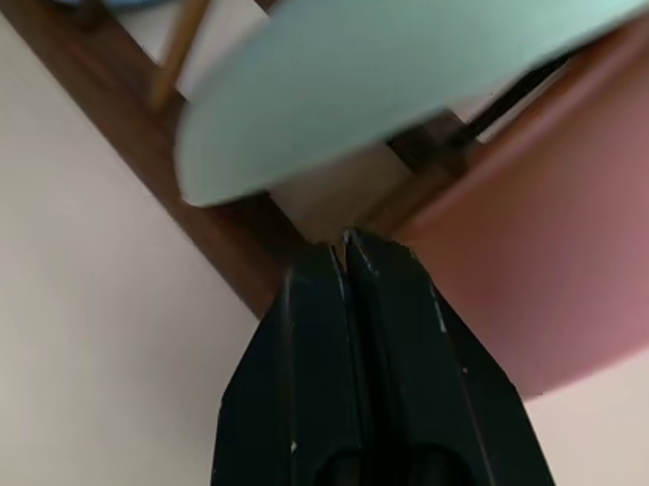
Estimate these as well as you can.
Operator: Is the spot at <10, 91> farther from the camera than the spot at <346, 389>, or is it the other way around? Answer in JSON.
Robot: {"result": "spot at <10, 91>"}
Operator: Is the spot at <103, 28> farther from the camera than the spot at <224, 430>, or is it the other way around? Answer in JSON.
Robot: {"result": "spot at <103, 28>"}
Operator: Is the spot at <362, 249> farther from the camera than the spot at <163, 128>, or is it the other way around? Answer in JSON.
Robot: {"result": "spot at <163, 128>"}
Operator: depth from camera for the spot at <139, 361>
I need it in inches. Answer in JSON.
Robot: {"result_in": 7.4}
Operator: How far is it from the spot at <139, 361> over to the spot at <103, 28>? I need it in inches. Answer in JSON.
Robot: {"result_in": 4.5}
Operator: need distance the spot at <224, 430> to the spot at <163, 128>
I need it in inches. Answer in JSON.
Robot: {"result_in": 6.1}
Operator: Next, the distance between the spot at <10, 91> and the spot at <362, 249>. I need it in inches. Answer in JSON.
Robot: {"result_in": 6.8}
